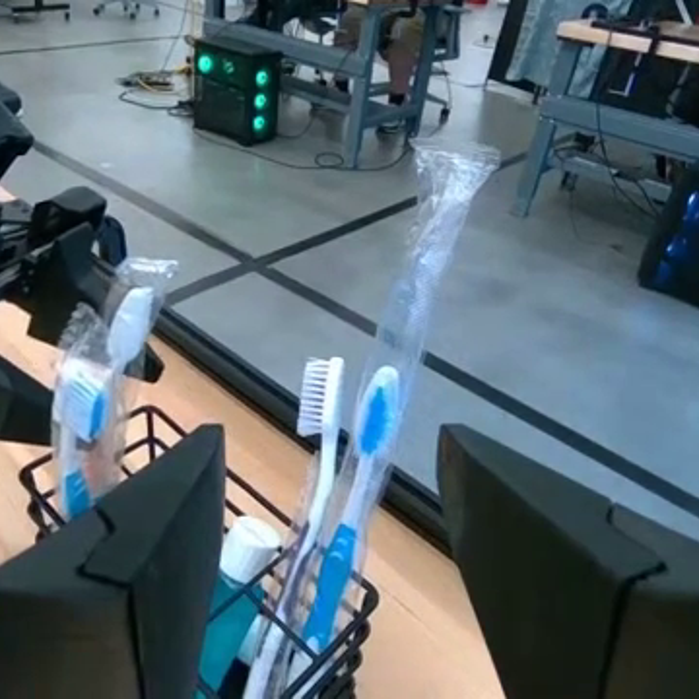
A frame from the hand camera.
<question>Give the depth of the toothbrush near <325, 369> relative to the camera.</question>
<answer>roughly 9.9in</answer>
<question>Hey, is the hand aimed at the toothbrush near <325, 369> to within about 0.8in? Return a boolean.</question>
<answer>false</answer>
